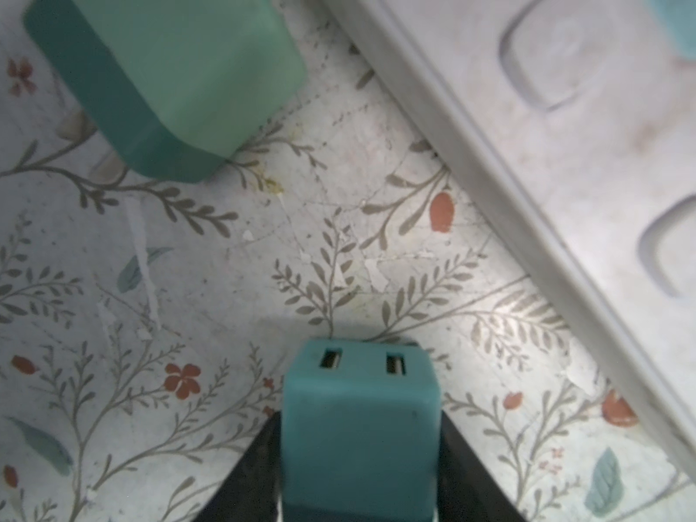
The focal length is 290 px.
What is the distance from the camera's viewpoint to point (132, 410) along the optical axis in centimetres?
11.0

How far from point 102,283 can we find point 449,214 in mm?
116

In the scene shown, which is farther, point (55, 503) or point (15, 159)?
point (55, 503)

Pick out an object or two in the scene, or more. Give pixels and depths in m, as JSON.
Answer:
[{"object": "teal plug", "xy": [358, 397], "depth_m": 0.071}]

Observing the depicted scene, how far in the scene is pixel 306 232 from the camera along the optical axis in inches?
3.57

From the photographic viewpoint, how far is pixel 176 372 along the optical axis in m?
0.10

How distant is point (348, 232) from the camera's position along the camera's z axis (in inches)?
3.50

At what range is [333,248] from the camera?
90 mm

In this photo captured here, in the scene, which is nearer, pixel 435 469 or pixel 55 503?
pixel 435 469

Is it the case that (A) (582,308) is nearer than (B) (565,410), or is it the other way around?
(A) (582,308)

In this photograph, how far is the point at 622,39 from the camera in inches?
1.89

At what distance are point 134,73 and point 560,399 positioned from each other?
0.451 feet

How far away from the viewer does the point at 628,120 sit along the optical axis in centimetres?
5.0

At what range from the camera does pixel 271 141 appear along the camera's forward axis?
0.286 feet

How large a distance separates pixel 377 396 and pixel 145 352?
0.281 ft

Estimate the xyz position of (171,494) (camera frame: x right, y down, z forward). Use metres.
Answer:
(-0.068, 0.084, 0.115)

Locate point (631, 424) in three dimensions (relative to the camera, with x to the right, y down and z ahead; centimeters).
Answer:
(8.9, 4.8, 8.9)

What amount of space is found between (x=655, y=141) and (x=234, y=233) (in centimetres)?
10.1
